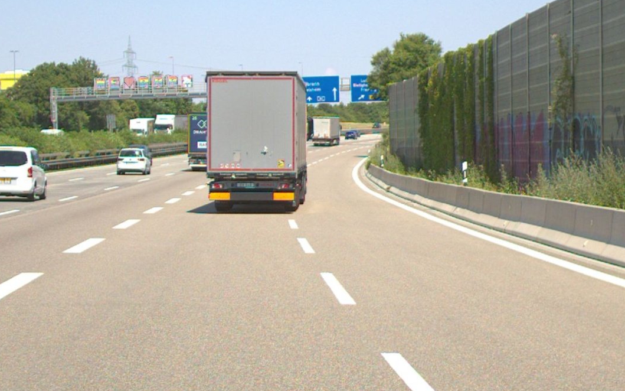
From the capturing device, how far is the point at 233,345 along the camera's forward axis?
16.9m

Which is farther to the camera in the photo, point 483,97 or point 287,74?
point 483,97

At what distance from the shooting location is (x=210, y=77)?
183 feet

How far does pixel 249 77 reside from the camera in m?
55.8

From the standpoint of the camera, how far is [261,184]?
2199 inches

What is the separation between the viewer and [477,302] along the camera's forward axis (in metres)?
22.1

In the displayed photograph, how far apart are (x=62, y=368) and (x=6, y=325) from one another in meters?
3.83

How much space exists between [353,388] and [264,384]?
2.19ft

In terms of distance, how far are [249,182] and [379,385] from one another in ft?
137

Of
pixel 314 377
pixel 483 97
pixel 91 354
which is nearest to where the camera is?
pixel 314 377

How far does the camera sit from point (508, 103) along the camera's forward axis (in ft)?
214

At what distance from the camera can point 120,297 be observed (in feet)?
74.1

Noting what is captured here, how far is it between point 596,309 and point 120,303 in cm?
504

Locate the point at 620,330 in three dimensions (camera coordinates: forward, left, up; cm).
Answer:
(1877, -286, -125)

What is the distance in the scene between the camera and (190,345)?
16930 millimetres

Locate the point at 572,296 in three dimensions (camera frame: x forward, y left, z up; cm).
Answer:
(2347, -301, -116)

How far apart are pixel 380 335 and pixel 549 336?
4.92 feet

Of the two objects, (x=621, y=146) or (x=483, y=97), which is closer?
(x=621, y=146)

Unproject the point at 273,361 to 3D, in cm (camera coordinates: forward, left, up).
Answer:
(1557, 30, -127)

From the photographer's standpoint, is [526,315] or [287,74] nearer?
[526,315]

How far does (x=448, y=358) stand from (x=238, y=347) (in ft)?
6.28

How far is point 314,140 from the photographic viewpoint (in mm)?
55450

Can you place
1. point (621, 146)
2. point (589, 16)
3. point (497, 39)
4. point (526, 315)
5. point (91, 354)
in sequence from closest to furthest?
point (91, 354) < point (526, 315) < point (621, 146) < point (589, 16) < point (497, 39)
